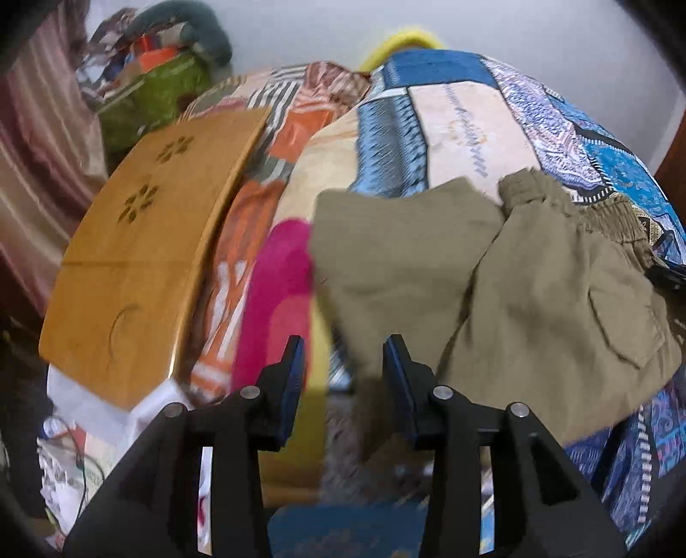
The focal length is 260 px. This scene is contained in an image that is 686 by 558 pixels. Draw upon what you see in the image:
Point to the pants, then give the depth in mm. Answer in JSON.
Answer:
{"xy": [492, 292], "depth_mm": 127}

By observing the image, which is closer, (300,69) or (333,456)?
(333,456)

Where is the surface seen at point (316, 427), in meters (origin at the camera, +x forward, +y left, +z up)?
(0.125, 0.014, -0.082)

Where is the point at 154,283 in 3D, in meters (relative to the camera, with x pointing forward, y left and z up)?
(0.217, 0.192, -0.008)

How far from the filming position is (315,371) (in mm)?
144

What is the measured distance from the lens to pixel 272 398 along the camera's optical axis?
7.6 cm

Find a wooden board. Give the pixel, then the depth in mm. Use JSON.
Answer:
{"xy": [142, 253], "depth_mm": 234}

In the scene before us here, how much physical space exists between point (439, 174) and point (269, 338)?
22.7 cm

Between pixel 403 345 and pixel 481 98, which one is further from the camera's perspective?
pixel 481 98

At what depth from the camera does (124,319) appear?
19.6 centimetres

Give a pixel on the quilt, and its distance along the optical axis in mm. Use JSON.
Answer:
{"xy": [463, 128], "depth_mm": 270}

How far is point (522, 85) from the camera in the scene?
305mm

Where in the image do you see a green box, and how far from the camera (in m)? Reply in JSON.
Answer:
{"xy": [163, 94], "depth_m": 0.660}

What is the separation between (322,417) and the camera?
129 millimetres

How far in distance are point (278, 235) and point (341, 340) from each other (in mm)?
109

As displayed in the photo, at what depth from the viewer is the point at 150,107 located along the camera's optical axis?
66.6 cm

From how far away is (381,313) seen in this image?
14.3cm

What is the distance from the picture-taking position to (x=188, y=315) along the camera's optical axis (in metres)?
0.207

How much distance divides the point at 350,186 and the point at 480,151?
0.166 m

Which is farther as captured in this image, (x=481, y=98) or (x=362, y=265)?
(x=481, y=98)

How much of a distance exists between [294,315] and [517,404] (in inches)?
5.25
